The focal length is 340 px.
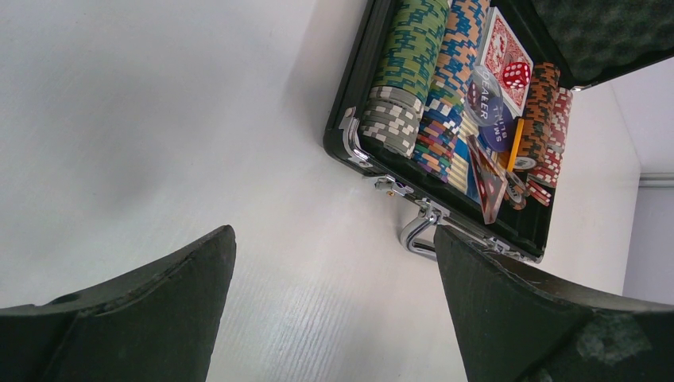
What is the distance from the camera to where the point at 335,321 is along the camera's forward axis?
232mm

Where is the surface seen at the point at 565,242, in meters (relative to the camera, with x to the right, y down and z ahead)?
(0.335, 0.074, 0.500)

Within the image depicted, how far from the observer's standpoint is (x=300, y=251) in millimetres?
214

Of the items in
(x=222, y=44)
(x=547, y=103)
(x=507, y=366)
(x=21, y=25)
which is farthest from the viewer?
(x=547, y=103)

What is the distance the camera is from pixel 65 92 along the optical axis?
0.458ft

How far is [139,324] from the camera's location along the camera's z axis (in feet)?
0.254

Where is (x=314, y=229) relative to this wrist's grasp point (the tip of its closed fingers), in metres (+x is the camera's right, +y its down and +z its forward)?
(-0.014, 0.006, 0.071)

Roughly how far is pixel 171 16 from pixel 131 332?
15.0 centimetres

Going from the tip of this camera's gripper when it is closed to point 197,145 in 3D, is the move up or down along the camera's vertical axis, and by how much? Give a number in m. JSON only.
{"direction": "up", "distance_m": 0.041}

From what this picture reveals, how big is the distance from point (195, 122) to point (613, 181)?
2.521 feet

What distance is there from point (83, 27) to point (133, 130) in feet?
0.148

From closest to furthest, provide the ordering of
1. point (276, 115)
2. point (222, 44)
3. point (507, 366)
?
point (507, 366) → point (222, 44) → point (276, 115)

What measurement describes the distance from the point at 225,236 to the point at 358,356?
162 mm

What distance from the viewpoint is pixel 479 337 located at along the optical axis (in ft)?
0.340

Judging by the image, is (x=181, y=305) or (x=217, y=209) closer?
(x=181, y=305)

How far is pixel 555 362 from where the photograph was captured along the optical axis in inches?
2.68

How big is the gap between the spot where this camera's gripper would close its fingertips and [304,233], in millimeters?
69

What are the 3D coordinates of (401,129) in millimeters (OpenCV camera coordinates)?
(37, -36, 198)

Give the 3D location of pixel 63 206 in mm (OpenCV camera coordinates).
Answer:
(-114, 6, 140)

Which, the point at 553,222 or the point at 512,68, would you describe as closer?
the point at 512,68

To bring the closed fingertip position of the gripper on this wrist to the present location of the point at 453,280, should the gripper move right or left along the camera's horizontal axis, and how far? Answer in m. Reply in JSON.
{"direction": "right", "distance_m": 0.044}

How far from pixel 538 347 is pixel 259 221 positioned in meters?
0.152

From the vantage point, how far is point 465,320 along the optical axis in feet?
0.378

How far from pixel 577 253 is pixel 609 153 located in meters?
0.234

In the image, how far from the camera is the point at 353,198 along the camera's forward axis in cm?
23.9

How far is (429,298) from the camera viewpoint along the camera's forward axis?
0.298 m
